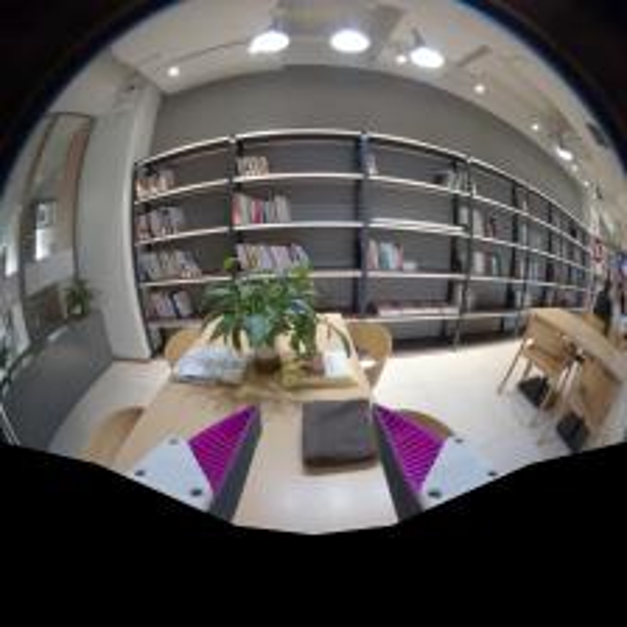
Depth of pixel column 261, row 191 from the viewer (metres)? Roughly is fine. That's 1.99 metres.
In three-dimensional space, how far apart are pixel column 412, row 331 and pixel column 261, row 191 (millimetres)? They're about 2102 millimetres apart.
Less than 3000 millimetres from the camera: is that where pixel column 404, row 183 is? yes
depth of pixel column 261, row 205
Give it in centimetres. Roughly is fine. I'd estimate 190 centimetres.
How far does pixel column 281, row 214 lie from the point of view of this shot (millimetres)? Roughly 1930 millimetres from the viewpoint.
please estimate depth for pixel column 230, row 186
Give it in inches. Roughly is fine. That's 67 inches.
